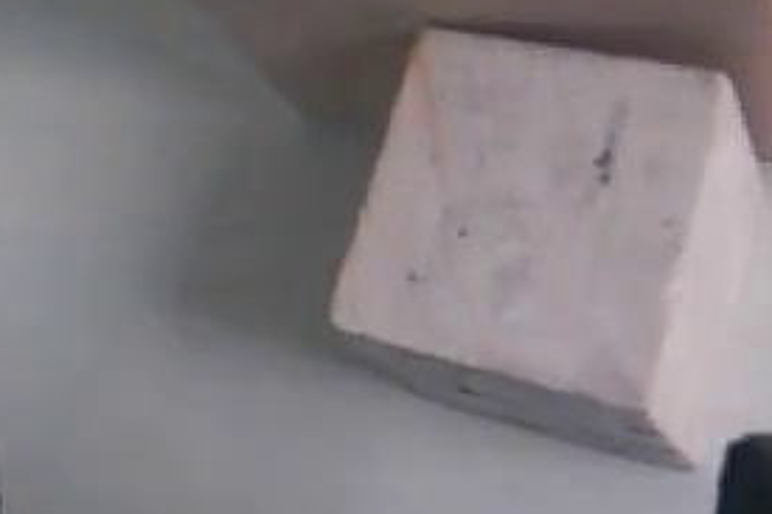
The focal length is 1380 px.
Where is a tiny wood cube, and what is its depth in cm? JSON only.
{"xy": [543, 271], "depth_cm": 15.5}
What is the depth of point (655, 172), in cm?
15.4
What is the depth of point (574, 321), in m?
0.15
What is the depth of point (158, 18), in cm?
24.2
